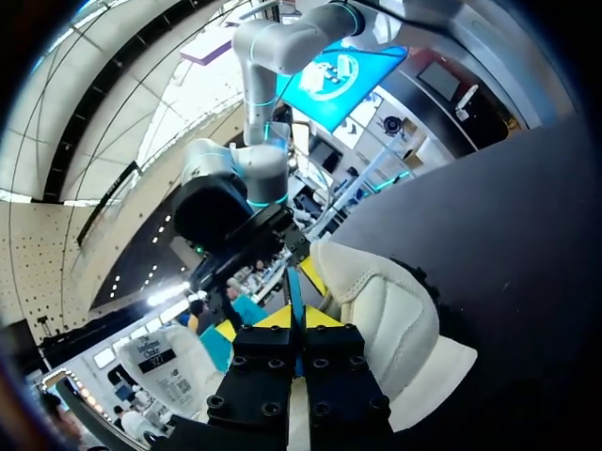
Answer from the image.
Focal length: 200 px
How far away does the spot at pixel (147, 211) sit from the point where this was shot? No need to be exact.
4.8 metres
Nearer to camera: the spot at pixel (423, 236), or the spot at pixel (440, 143)?
The spot at pixel (423, 236)
Does the spot at pixel (150, 181) or the spot at pixel (303, 269) sit farther from the camera?
The spot at pixel (150, 181)
